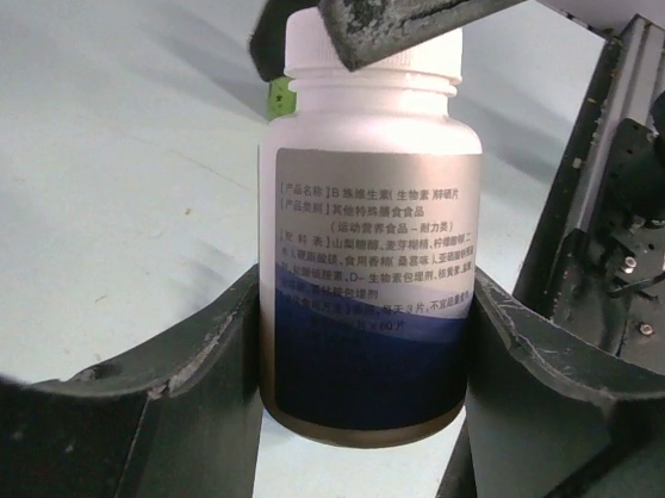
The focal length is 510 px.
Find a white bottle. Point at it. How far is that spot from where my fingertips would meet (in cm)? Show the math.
Where the fingertips would meet: pixel (370, 278), depth ≈ 14.9 cm
White bottle: pixel (371, 161), depth ≈ 9.8 cm
Forward = object depth - fingertip depth = 9.8 - 14.9 = -5.1 cm
Right of the fingertips ≈ 0.1 cm
Down from the fingertips ≈ -2.9 cm
Total distance = √(forward² + right² + down²) = √((-5.1)² + 0.1² + (-2.9)²) = 5.9 cm
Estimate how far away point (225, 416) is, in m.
0.094
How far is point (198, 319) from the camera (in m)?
0.101
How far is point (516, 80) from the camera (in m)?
0.535
